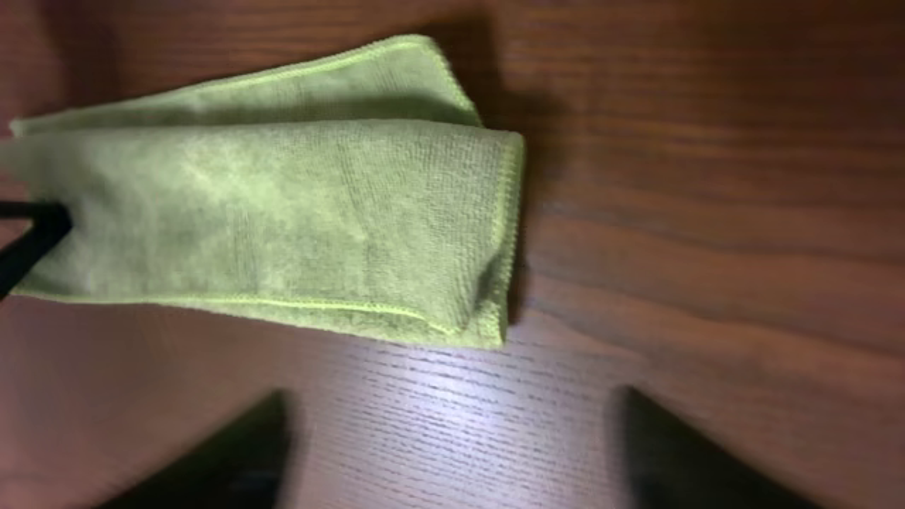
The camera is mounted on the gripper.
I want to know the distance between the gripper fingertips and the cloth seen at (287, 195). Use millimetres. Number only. 140
